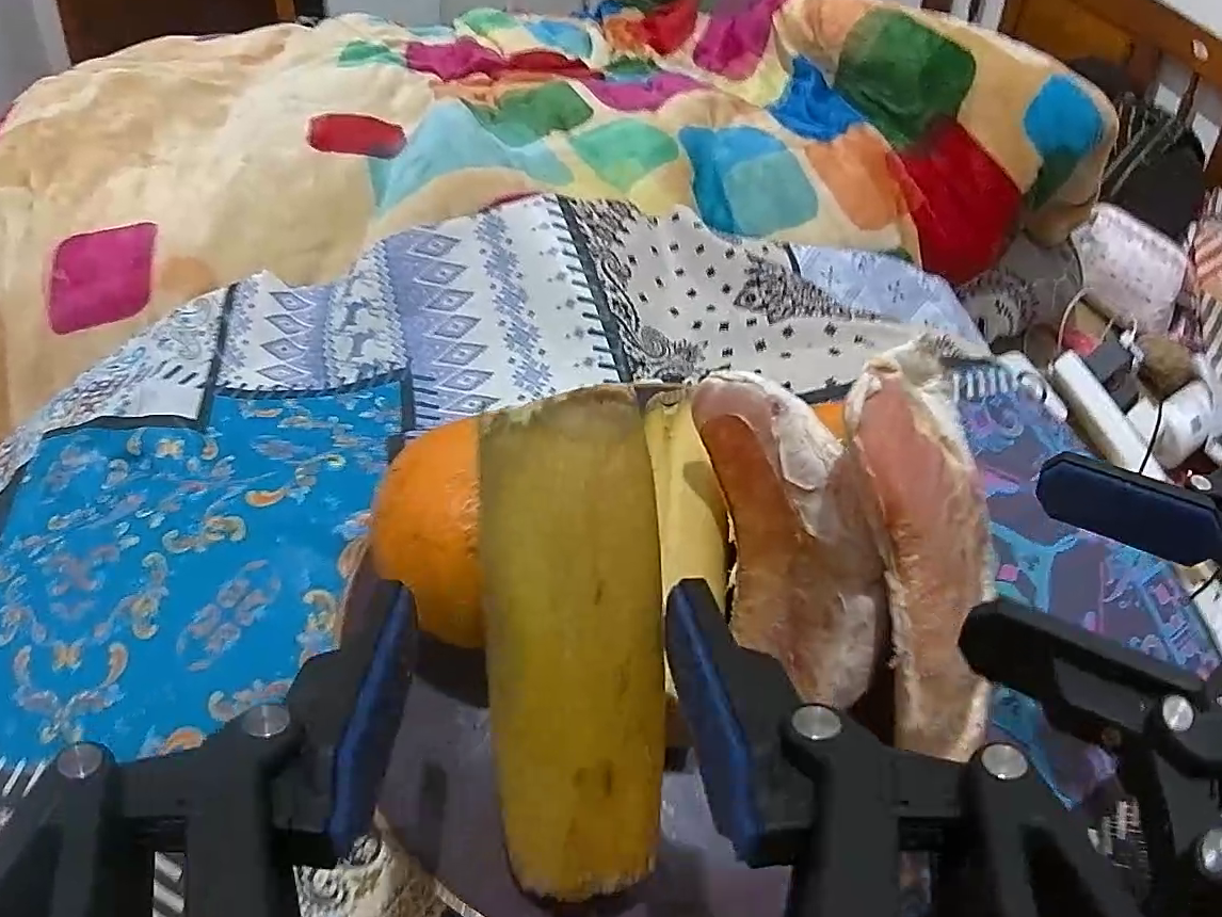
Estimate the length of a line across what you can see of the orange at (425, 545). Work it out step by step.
Real size: about 5.2 cm
Endpoints: (422, 433), (428, 631)
Size in pixels = sqrt((428 - 422)^2 + (631 - 433)^2) = 198 px
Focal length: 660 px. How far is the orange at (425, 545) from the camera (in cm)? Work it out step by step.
Distance from the camera = focal length * real size / size in pixels = 660 * 5.2 / 198 = 17.3 cm
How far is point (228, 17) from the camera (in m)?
1.807
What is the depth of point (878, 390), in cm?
13.0
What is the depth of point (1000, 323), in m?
0.562
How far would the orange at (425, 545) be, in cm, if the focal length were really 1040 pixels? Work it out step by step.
Distance from the camera = focal length * real size / size in pixels = 1040 * 5.2 / 198 = 27.3 cm
